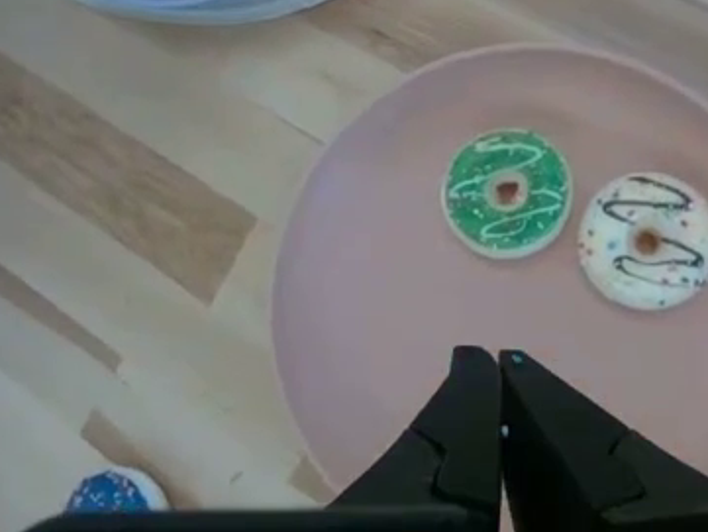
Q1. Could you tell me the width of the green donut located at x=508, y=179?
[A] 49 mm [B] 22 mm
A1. [A]

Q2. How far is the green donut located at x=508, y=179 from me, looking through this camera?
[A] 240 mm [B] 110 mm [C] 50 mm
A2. [A]

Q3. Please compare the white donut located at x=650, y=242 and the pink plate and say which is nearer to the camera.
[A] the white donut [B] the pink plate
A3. [A]

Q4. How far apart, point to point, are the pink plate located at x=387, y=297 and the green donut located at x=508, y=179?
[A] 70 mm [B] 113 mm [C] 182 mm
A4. [A]

